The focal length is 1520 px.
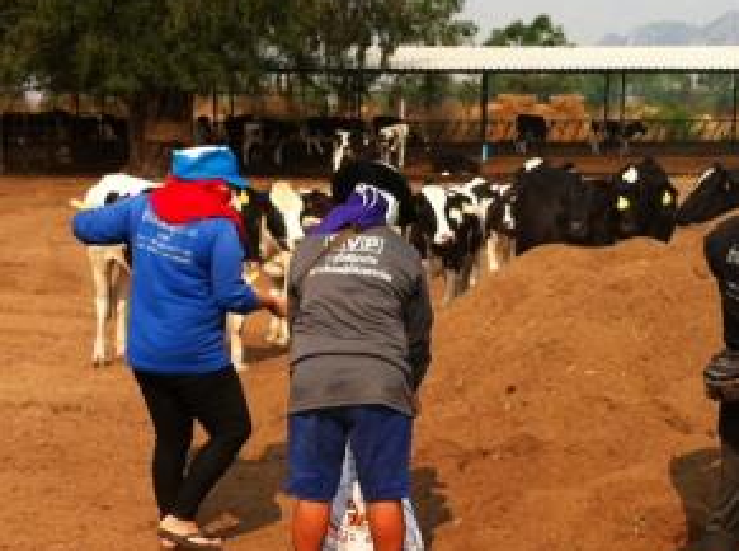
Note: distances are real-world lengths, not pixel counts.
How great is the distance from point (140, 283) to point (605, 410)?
110 inches

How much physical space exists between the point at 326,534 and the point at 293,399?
2.02ft

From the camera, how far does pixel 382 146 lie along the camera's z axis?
119ft

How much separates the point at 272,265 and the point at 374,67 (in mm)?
26598

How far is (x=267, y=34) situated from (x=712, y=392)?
95.6 ft

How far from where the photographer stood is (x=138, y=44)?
3227cm

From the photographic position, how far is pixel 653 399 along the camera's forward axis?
8.48 metres

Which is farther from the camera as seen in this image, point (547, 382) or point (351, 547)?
point (547, 382)

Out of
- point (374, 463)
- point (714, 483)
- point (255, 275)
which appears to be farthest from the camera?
point (255, 275)

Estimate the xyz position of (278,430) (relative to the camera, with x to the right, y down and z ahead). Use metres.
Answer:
(-0.60, 1.01, 9.96)

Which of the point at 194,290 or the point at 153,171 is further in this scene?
the point at 153,171

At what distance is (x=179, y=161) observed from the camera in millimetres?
7330

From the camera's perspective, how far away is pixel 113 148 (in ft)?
132

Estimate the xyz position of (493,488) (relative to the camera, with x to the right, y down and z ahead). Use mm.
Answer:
(659, 1129, 8000)

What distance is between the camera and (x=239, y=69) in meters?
33.7

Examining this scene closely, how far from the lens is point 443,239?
1549 cm

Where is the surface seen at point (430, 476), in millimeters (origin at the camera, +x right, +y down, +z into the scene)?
(336, 1109, 8367)

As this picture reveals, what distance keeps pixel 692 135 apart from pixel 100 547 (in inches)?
2008

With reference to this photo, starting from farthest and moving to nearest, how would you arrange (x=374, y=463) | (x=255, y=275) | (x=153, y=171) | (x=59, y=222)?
(x=153, y=171) → (x=59, y=222) → (x=255, y=275) → (x=374, y=463)

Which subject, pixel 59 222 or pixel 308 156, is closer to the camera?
pixel 59 222

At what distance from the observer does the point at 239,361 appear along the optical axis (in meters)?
12.7

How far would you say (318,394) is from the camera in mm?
6147

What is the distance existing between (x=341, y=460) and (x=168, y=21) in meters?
26.9
